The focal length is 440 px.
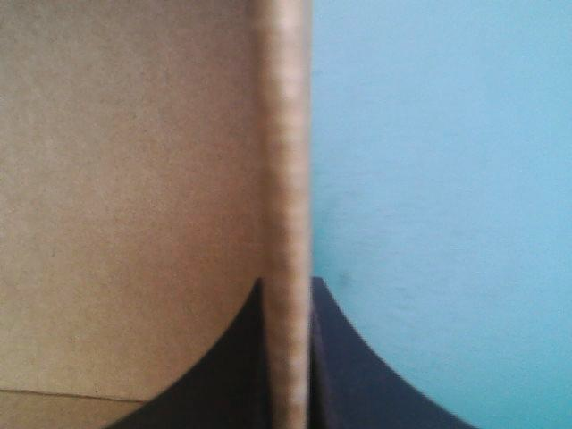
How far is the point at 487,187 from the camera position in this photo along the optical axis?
0.303m

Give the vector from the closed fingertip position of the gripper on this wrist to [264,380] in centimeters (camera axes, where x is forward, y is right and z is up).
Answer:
(-4.7, -0.5, 0.1)

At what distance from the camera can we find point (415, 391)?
7.0 centimetres

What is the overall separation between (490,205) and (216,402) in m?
0.282

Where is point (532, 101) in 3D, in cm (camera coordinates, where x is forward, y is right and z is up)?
(30.5, 16.9, 6.3)

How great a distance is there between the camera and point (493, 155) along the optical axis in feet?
0.998

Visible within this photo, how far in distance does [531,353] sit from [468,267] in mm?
69

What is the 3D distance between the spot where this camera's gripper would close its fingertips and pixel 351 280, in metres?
0.186

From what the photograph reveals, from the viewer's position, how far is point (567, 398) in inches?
11.62

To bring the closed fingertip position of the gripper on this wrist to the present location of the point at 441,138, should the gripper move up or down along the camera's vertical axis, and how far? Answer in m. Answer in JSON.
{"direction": "up", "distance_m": 0.070}

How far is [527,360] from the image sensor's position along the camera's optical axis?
0.297m

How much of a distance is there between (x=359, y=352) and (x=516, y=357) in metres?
0.268

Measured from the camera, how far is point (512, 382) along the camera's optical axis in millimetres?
296

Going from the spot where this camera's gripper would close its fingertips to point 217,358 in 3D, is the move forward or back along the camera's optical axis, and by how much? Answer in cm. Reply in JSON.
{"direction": "back", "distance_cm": 4.3}

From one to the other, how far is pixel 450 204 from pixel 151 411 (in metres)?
0.276

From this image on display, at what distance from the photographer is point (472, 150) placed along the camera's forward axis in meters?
0.305

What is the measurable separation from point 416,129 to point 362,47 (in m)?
0.068

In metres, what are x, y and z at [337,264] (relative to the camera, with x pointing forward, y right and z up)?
(0.302, 0.036, -0.048)

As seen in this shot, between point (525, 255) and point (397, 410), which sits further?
point (525, 255)

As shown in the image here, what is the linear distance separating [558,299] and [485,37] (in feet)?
0.607

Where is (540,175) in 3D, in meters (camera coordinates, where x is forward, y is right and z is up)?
(0.303, 0.174, 0.012)

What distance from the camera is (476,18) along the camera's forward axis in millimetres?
308

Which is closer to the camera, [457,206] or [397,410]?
[397,410]

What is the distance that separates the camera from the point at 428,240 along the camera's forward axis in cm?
30.2

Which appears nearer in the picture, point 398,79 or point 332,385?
point 332,385
